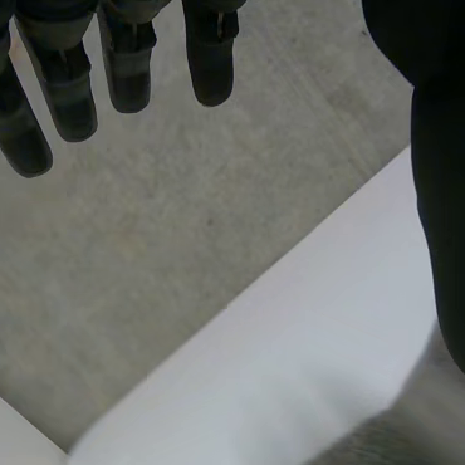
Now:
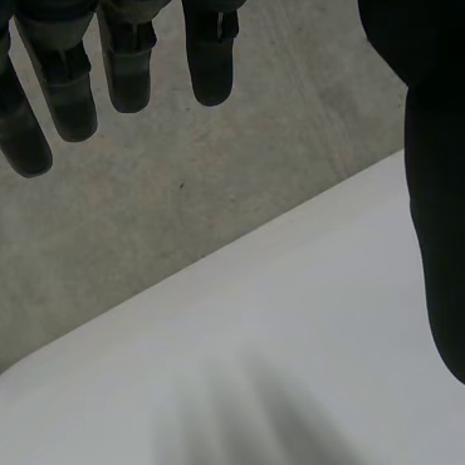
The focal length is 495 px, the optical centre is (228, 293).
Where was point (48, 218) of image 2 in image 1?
[88, 284]
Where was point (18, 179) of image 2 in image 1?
[52, 254]
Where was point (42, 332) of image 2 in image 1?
[105, 396]
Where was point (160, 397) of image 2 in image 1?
[250, 453]
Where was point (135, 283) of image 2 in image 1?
[185, 328]
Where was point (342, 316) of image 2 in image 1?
[422, 331]
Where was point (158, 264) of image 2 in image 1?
[204, 304]
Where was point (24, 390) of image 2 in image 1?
[103, 461]
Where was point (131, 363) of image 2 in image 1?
[207, 418]
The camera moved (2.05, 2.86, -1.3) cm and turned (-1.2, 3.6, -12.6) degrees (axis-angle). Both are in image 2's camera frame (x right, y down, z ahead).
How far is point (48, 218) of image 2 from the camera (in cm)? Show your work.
In image 1: (88, 284)
Lens distortion: small
Corrected for the turn = (88, 284) rotated by (1.2, -3.6, 12.6) degrees = (60, 239)
Shift in y = 239 − 218 = 21 px
Pixels from centre = 239 − 293 = -54 px
Depth = (focal length × move down − pixels from centre × move ahead) / shift = (495 × 2.86 − (-54) × (-1.3)) / 21 = (1415.7 − 70.2) / 21 = 1345.5 / 21 = 64.1 cm
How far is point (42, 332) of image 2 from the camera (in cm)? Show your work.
In image 1: (105, 396)
Lens distortion: small
Corrected for the turn = (105, 396) rotated by (1.2, -3.6, 12.6) degrees = (53, 354)
Shift in y = 354 − 332 = 22 px
Pixels from centre = 354 − 293 = 61 px
Depth = (focal length × move down − pixels from centre × move ahead) / shift = (495 × 2.86 − 61 × (-1.3)) / 22 = (1415.7 − (-79.3)) / 22 = 1495 / 22 = 68.0 cm
